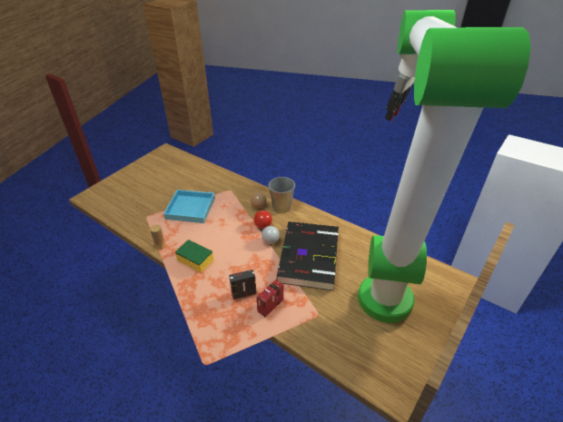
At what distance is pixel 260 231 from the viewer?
1.314 metres

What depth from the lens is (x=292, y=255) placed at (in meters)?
1.194

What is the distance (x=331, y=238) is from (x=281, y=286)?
271 millimetres

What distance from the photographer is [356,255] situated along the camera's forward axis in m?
1.237

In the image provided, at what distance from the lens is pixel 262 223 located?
1289 mm

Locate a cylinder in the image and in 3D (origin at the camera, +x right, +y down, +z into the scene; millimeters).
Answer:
[158,237], at (-386, 84, 1212)

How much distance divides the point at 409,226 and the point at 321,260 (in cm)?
39.3

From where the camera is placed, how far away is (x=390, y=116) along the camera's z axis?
1318 millimetres

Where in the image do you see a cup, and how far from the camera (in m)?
(281, 199), 1.333 m

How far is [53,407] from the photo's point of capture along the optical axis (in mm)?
1671

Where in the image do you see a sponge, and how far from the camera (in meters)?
[194,256], 1.172 meters

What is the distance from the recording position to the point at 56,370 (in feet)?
5.897

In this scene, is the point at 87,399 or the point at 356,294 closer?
the point at 356,294

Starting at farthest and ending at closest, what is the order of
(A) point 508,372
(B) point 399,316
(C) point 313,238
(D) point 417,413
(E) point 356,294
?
(A) point 508,372, (C) point 313,238, (E) point 356,294, (B) point 399,316, (D) point 417,413

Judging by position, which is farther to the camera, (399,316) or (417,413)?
(399,316)

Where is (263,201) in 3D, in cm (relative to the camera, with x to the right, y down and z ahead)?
(-6.3, -3.0, 137.6)

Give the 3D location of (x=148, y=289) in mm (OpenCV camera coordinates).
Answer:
(-748, 448, 2170)

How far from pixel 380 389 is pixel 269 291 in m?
0.339

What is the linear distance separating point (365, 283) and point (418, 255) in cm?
20.7

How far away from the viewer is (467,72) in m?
0.549

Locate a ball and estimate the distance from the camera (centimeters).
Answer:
(270,235), 123.3 centimeters
